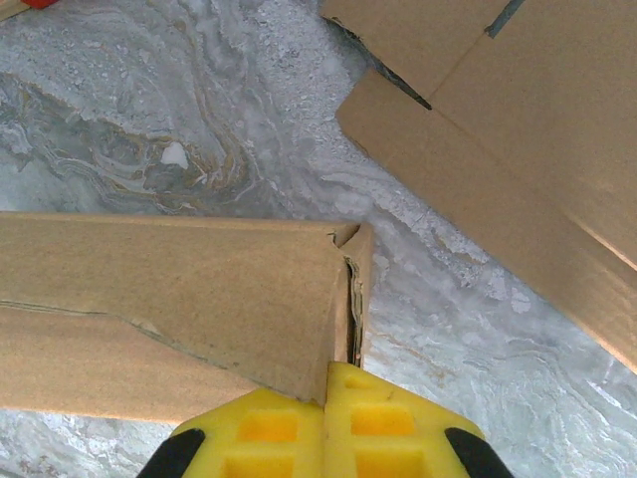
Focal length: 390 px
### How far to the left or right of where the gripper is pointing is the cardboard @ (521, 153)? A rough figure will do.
The arm's lateral step to align the jaws with the cardboard @ (521, 153) is 12 cm right.

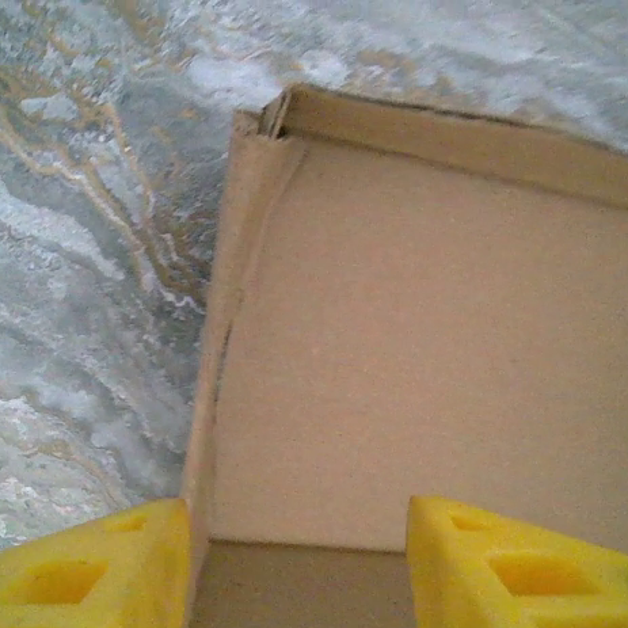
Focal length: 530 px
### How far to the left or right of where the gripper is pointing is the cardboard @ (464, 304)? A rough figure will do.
The arm's lateral step to align the jaws with the cardboard @ (464, 304) is 7 cm right.

